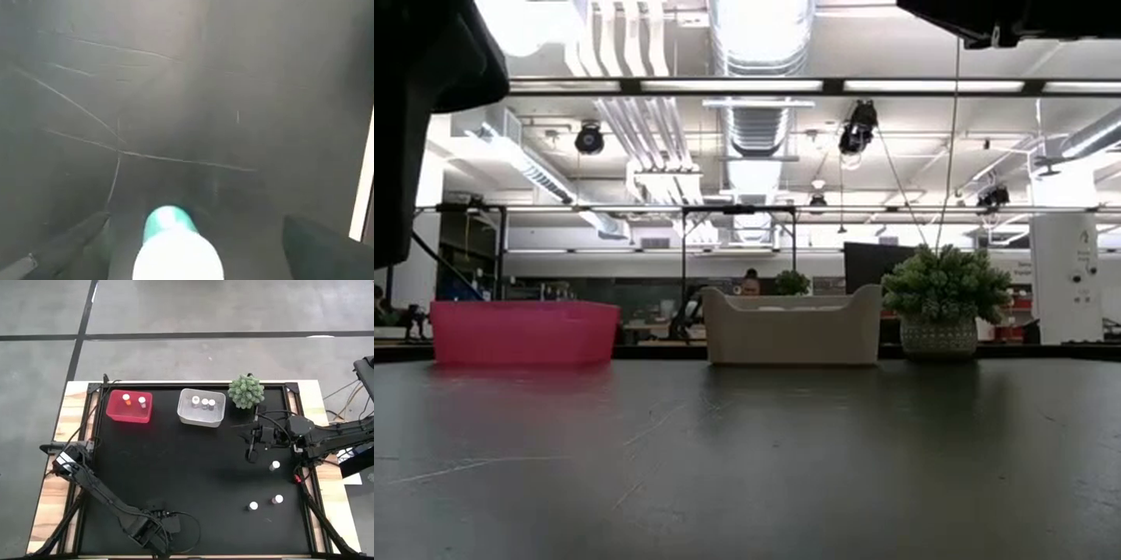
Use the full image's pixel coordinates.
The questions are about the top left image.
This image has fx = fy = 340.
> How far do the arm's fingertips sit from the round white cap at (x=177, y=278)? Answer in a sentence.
Measured from the fingertips, the round white cap at (x=177, y=278) is 2 centimeters away.
